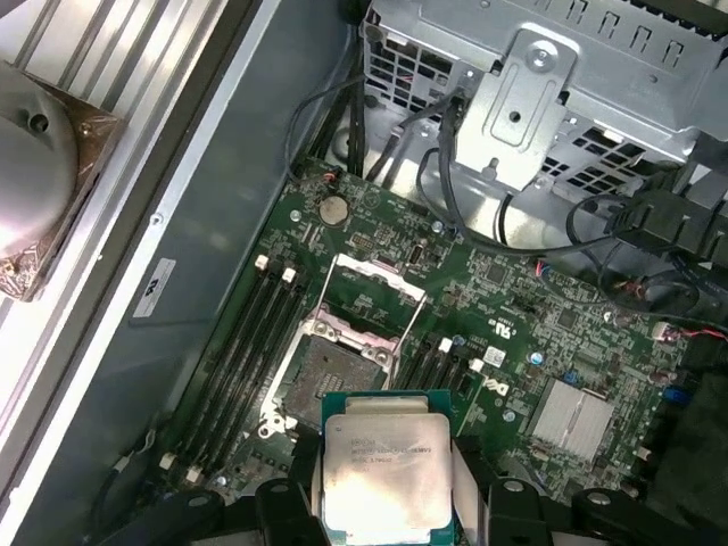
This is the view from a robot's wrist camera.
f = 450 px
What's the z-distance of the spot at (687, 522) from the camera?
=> 25.6 cm
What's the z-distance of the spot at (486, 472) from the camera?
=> 12.5 cm
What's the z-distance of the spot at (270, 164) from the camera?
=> 28.3 cm
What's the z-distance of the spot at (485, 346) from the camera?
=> 31.5 cm
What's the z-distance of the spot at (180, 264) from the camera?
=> 22.4 cm
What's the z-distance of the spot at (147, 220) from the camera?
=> 17.2 cm
